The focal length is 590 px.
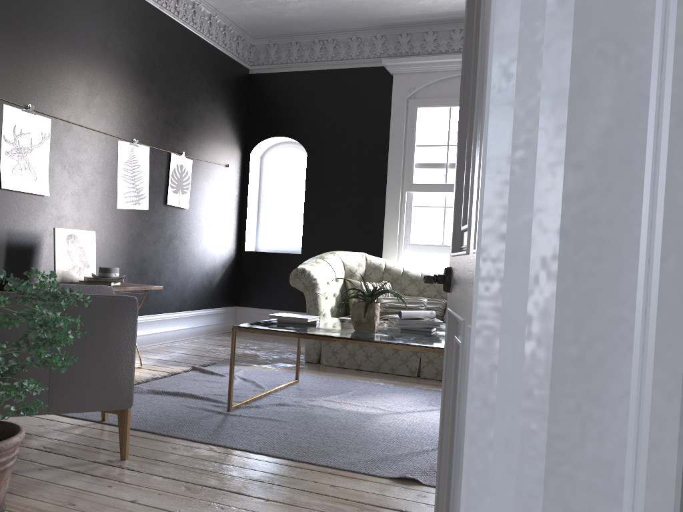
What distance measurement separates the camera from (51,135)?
496 cm

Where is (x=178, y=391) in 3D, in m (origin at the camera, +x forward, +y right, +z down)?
(4.19, -1.16, 0.88)

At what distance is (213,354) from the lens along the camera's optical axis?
601 cm

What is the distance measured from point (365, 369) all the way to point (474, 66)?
421 cm

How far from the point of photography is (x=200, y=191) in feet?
23.1

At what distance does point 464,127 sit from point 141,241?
4.99m

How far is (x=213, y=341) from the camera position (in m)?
6.87

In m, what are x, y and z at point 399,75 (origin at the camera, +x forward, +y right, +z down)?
(7.11, 0.69, -2.32)

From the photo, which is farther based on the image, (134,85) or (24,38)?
(134,85)

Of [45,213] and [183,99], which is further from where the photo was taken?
[183,99]

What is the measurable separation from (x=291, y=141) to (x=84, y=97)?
126 inches

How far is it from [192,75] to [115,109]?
140cm

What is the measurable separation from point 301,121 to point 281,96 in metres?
0.45

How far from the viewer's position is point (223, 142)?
294 inches

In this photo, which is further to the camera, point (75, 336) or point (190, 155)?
point (190, 155)

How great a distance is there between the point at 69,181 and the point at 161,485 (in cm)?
348

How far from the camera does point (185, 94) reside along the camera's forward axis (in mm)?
6665

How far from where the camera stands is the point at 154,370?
16.6 feet

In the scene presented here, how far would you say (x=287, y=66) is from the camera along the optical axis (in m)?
7.74

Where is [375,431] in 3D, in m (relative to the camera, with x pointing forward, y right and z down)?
(3.59, 0.20, 0.99)

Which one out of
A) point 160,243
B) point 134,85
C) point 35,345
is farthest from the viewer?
point 160,243

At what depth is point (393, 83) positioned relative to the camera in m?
7.13

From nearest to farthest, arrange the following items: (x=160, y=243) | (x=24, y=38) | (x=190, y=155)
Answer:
(x=24, y=38) < (x=160, y=243) < (x=190, y=155)
